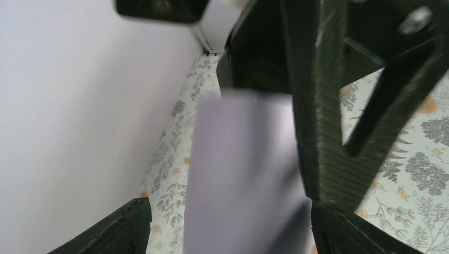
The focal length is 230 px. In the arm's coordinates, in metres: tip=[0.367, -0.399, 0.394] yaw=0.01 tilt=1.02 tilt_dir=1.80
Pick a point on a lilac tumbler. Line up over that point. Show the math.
Lilac tumbler: pixel (243, 174)
Spot straight below the gripper: (229, 209)
Error right in the image ≈ 0.010 m
Error up in the image ≈ 0.011 m
Image right, in the arm's axes = (cos(yaw), sin(yaw)) = (cos(0.01), sin(0.01)) = (1.000, 0.010)
Image up, in the arm's axes = (-sin(yaw), cos(yaw)) = (-0.010, 1.000)
Move = error right × image right + error up × image up = 0.010 × (1.000, 0.010) + 0.011 × (-0.010, 1.000) = (0.010, 0.011) m
Goal = tip + move = (0.367, -0.399) + (0.010, 0.011) = (0.377, -0.388) m
Distance to move = √(0.010² + 0.011²) = 0.015 m
Lined up to begin with (within 0.02 m)? 0.015 < 0.02, so yes
